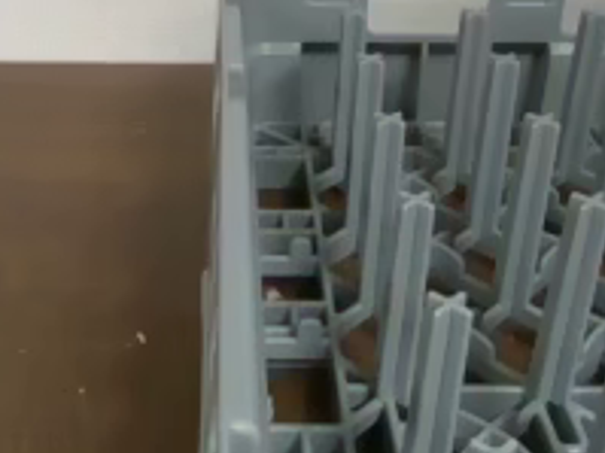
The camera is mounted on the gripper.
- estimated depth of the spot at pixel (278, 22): 48.1 cm
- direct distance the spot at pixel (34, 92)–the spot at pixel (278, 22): 17.4 cm
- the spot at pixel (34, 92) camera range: 57.1 cm
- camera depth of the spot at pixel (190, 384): 36.6 cm
